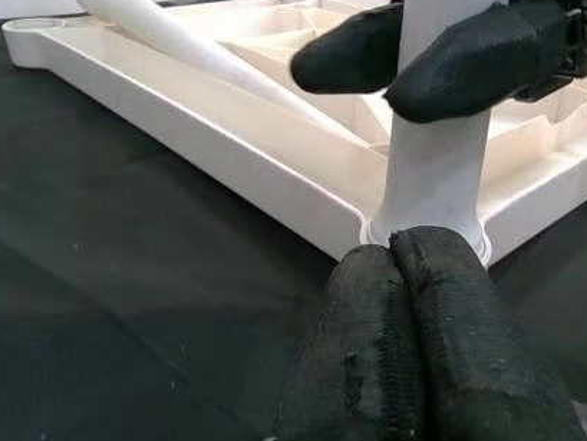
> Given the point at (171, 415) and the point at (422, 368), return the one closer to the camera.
I'd say the point at (422, 368).
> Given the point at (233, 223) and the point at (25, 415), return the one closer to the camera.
I'd say the point at (25, 415).
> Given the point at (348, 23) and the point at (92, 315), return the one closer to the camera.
I'd say the point at (348, 23).
